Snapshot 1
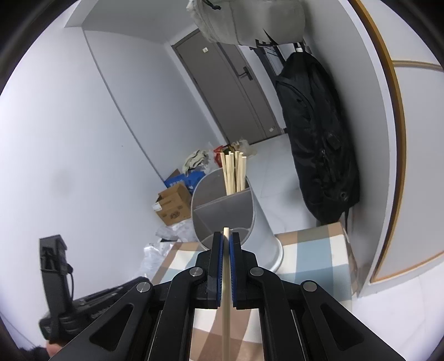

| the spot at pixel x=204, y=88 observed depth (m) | 2.17 |
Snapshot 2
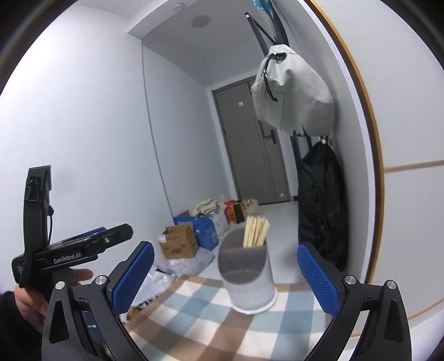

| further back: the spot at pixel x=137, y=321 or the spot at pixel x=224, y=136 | spot at pixel x=224, y=136 |
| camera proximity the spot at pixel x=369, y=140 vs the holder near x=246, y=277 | spot at pixel x=369, y=140 |
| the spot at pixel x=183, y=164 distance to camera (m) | 1.78 |
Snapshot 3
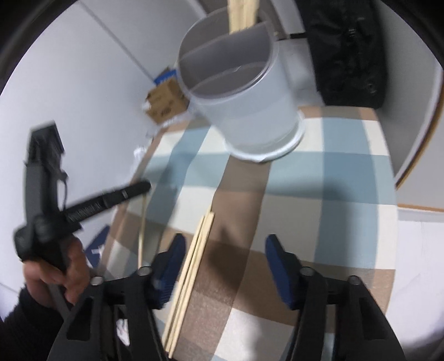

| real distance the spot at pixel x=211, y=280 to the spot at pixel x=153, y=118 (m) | 1.16 |
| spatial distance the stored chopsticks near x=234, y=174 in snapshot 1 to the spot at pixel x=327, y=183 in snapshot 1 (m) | 0.24 |
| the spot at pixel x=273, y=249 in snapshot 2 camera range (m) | 1.30 |
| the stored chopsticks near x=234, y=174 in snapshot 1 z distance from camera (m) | 0.26 |
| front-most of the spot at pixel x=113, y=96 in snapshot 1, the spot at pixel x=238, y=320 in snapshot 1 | spot at pixel x=238, y=320 in snapshot 1 |
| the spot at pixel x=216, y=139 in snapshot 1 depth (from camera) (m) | 2.49 |
